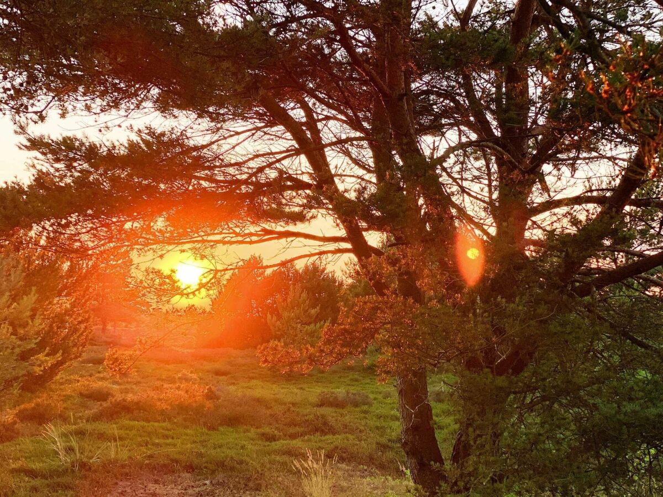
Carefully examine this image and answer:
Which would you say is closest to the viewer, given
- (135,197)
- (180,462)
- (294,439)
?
(135,197)

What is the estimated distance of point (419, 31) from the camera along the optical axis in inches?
194

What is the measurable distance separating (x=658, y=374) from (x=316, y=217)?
4.03 meters

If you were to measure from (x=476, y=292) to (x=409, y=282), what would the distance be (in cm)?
211

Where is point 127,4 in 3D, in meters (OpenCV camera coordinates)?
(-1.72, -2.06, 3.55)

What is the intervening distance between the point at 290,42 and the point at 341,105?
6.14 ft

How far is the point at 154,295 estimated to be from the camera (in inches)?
239

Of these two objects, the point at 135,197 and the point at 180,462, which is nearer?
the point at 135,197

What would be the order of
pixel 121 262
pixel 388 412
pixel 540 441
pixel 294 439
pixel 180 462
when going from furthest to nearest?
pixel 388 412, pixel 294 439, pixel 180 462, pixel 121 262, pixel 540 441

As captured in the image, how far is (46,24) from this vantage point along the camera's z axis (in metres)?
3.35

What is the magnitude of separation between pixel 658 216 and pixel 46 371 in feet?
45.4

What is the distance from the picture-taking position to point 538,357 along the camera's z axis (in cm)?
348

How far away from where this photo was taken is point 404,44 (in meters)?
4.98

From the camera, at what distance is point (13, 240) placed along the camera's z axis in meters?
4.63

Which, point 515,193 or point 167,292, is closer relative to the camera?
point 515,193

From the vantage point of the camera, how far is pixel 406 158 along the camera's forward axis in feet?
13.8

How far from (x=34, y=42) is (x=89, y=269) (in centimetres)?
304

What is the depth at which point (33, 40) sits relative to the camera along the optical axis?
12.5ft

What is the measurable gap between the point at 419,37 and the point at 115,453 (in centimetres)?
978

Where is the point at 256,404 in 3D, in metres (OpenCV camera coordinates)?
(-2.49, 5.19, 13.93)

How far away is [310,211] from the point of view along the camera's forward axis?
5668 mm

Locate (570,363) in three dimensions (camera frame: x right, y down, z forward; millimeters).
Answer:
(1866, 895, 3273)

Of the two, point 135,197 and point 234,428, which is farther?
point 234,428
